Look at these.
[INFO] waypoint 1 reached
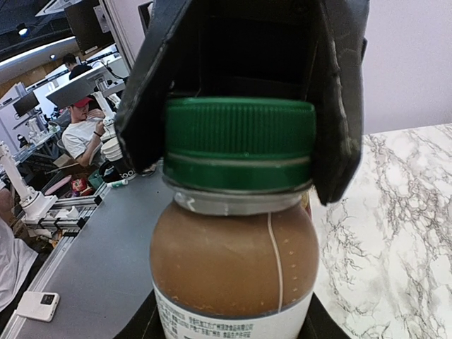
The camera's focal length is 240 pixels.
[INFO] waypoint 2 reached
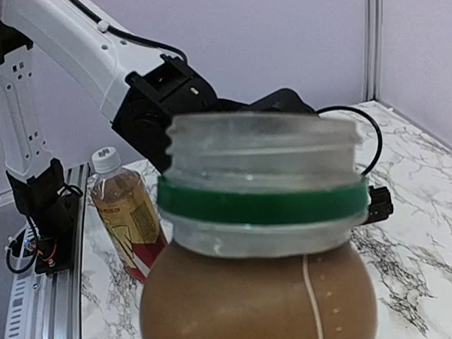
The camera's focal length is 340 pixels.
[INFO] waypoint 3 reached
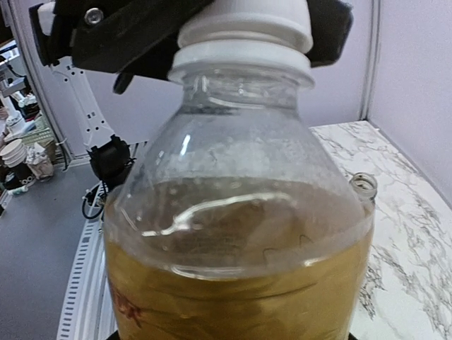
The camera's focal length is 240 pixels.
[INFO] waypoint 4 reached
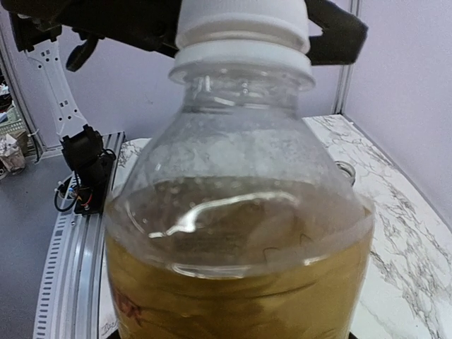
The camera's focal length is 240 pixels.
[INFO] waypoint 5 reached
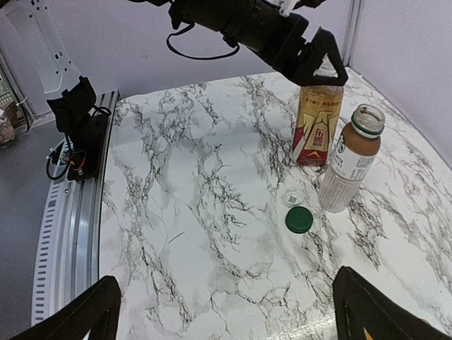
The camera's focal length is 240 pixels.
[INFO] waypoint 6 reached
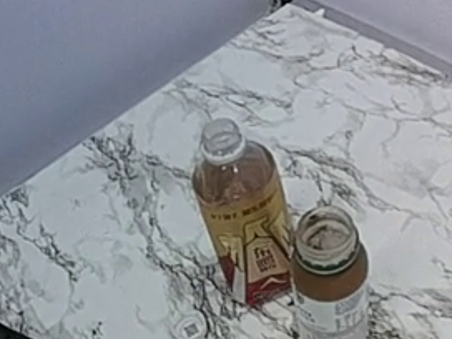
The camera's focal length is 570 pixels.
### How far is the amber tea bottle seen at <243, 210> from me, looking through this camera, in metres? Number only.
0.416

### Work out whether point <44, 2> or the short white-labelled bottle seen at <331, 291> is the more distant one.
point <44, 2>

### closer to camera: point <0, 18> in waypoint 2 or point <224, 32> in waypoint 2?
point <0, 18> in waypoint 2

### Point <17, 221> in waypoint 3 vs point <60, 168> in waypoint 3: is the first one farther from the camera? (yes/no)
no

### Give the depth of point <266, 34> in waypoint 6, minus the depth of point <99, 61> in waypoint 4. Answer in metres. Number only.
0.229

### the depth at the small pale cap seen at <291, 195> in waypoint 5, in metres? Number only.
0.368

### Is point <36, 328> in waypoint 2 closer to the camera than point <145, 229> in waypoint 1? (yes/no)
yes

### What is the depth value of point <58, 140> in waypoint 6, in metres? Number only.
0.756

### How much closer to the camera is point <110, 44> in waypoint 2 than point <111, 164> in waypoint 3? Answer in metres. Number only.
0.205

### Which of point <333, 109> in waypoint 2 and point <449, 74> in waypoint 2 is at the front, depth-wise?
point <449, 74> in waypoint 2

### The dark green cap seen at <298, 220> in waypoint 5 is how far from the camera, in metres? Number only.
0.326

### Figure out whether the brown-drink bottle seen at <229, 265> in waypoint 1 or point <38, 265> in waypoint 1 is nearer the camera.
brown-drink bottle seen at <229, 265> in waypoint 1

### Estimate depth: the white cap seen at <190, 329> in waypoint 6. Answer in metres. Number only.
0.502

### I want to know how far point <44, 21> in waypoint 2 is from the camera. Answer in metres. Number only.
0.259

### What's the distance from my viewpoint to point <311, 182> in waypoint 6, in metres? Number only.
0.591

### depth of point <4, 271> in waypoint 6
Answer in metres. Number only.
0.592

